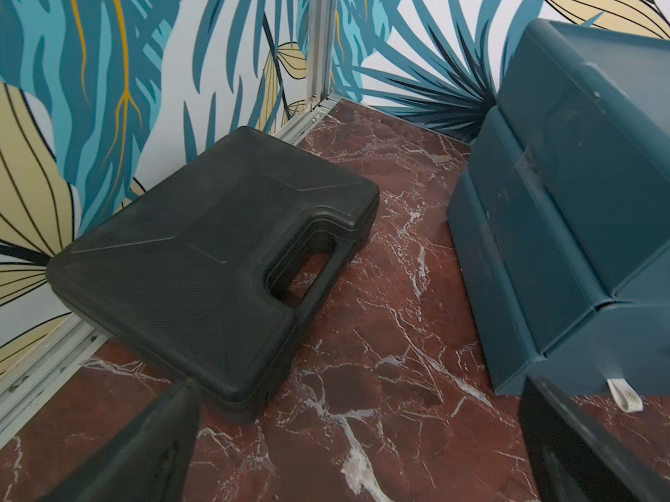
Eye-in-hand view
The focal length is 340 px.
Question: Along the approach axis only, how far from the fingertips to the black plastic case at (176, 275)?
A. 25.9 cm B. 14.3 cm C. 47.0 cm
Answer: B

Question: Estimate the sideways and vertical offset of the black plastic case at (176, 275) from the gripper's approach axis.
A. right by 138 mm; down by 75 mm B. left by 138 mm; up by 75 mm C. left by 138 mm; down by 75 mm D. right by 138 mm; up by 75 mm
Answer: C

